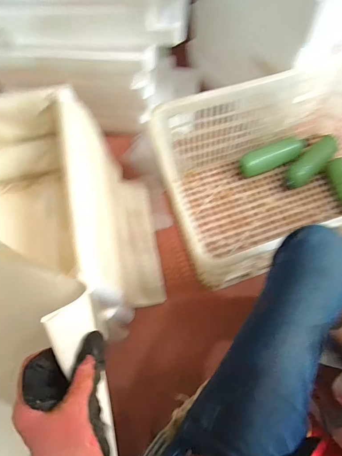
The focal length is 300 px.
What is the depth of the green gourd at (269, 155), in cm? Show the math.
Edges: (239, 169), (307, 142)
Actual span ≈ 24.1 cm
Span in pixels = √((307 - 239)² + (169 - 142)²) = 73 px
Distance from the camera = focal length · actual span / span in pixels = 300 · 24.1 / 73 = 99.0 cm
